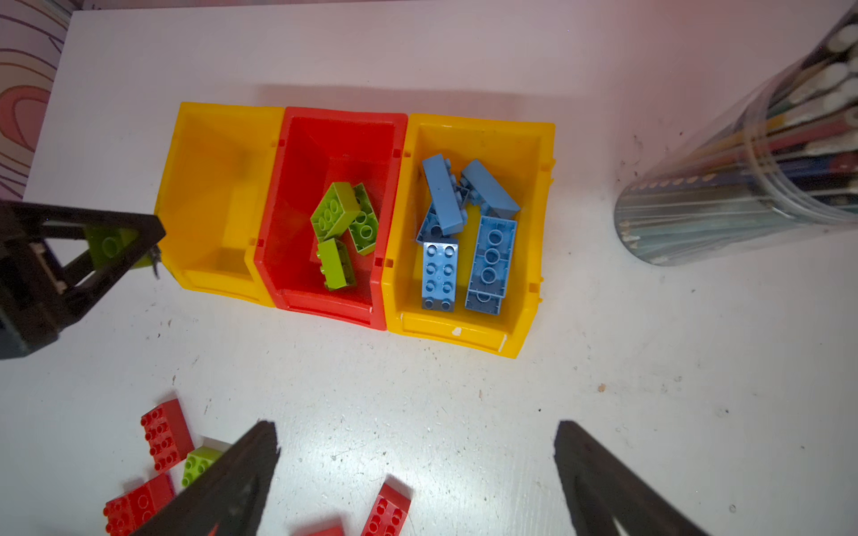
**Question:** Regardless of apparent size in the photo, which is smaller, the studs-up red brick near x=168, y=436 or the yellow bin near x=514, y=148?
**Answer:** the studs-up red brick

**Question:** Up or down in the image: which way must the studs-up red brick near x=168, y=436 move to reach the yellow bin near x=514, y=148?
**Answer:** up

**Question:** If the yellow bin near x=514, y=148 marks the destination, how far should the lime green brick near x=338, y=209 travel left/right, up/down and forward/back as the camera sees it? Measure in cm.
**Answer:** right: 16.1 cm, then up: 4.3 cm, then back: 3.6 cm

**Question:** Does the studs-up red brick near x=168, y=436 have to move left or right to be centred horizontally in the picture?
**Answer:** right

